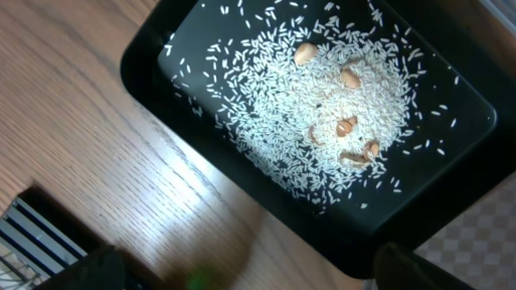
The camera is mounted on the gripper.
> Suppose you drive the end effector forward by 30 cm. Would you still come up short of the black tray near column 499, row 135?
No.
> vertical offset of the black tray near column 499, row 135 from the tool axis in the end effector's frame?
Down by 3.4 cm.
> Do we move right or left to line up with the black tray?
Right.
